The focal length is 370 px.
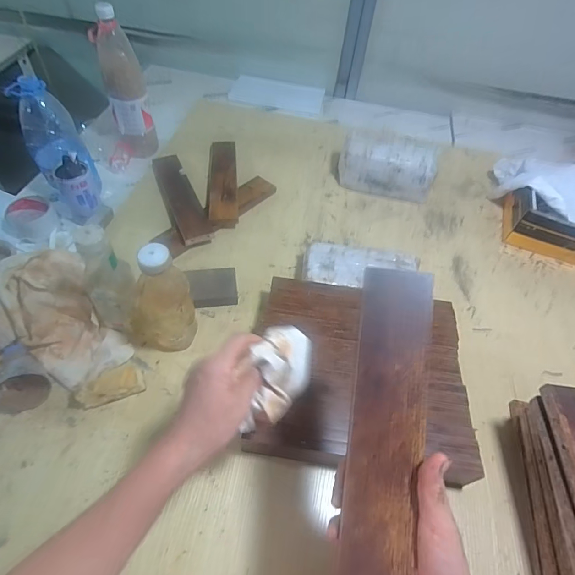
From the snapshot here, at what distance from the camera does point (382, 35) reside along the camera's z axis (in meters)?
1.10

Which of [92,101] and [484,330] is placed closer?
[484,330]

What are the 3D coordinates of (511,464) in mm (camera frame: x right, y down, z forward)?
(318, 253, 523)

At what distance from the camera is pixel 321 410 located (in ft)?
1.66

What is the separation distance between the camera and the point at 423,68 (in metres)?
1.17

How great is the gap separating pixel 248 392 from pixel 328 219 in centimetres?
56.5

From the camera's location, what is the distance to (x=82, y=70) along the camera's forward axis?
1.40 metres

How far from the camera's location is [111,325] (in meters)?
0.59

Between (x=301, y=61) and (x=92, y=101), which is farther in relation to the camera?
(x=92, y=101)

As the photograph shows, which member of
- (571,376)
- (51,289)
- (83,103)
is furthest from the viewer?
(83,103)

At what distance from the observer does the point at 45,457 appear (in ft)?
1.61

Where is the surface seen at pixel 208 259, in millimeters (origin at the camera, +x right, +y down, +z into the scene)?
(-157, -56, 723)

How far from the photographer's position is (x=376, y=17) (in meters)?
1.07

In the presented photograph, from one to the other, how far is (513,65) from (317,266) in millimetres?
1035

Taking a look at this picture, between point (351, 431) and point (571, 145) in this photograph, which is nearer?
point (351, 431)

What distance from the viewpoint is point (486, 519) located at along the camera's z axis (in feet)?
1.60

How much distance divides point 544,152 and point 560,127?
89 millimetres

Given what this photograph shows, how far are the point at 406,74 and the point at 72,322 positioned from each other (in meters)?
1.19

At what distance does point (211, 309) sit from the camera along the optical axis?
650mm

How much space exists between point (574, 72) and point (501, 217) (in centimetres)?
65.3

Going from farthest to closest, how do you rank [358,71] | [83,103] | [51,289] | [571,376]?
[83,103], [358,71], [571,376], [51,289]

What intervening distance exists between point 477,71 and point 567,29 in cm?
23.6

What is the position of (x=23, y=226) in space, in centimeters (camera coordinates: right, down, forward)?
(-52.9, -12.2, 72.6)
